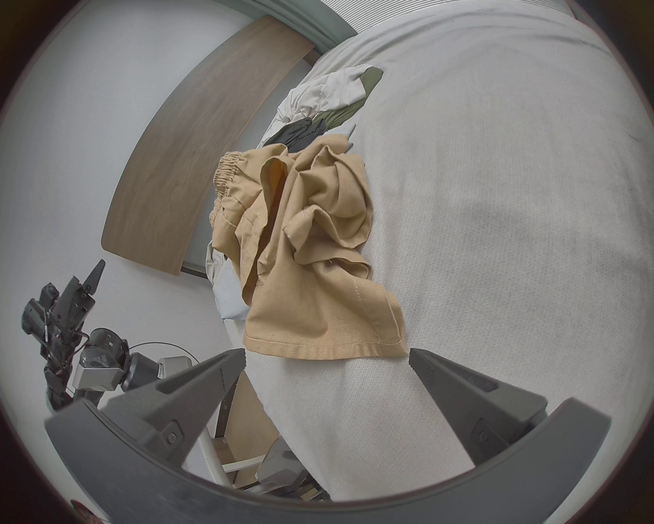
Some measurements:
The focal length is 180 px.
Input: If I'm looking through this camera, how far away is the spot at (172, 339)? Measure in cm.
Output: 69.8 centimeters
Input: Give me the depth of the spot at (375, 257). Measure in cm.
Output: 15.4 centimeters
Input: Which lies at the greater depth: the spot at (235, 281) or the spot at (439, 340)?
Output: The spot at (235, 281)
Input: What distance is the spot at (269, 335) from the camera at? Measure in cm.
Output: 13.7 centimeters
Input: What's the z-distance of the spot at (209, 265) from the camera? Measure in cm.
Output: 60.4 centimeters
